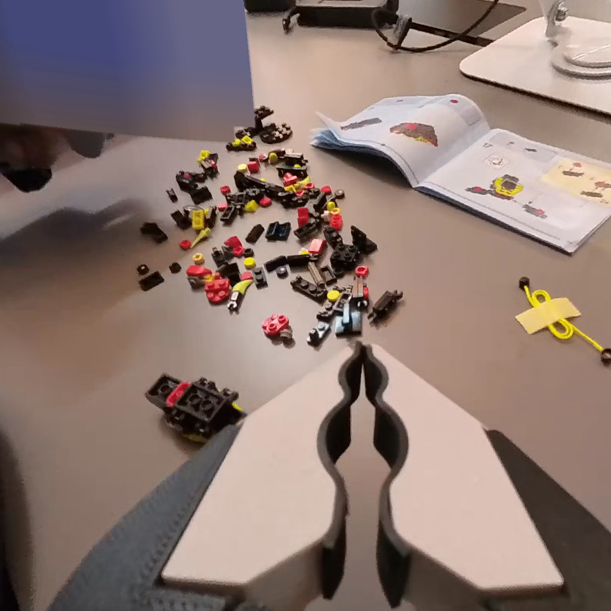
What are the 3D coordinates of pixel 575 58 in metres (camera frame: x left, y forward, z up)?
(-0.259, 0.419, 0.226)

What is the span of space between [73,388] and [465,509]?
0.901ft

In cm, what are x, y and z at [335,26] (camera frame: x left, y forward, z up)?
(-5.1, 64.1, 35.2)

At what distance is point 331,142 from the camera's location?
0.408m

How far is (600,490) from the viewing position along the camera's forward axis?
0.161 m

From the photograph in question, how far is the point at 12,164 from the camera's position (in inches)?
15.38

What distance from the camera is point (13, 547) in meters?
0.214

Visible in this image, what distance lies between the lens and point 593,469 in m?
0.168

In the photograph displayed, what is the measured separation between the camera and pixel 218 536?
0.221 feet

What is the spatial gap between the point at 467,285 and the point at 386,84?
1.021 feet

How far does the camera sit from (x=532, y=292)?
250mm

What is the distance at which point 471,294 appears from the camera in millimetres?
261

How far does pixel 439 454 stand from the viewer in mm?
80

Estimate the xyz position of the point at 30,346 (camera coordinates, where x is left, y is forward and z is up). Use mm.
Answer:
(182, 320, -34)
